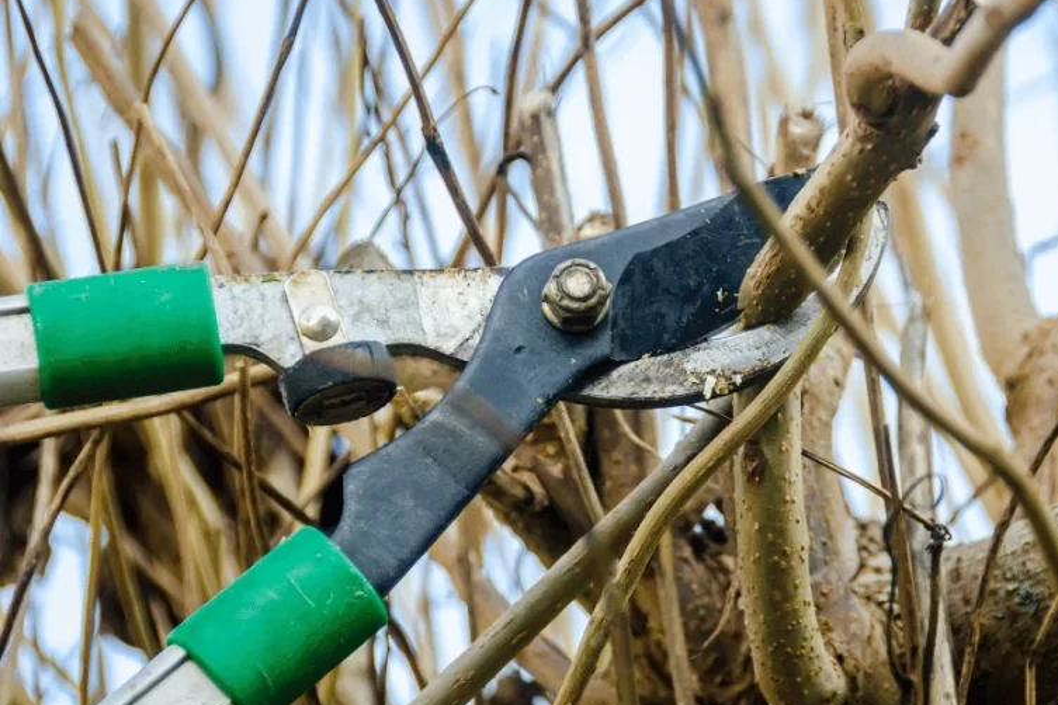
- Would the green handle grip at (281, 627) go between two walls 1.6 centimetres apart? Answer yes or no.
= No
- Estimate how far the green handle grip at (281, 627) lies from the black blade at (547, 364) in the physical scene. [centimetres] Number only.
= 11.6
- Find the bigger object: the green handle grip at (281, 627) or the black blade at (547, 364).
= black blade
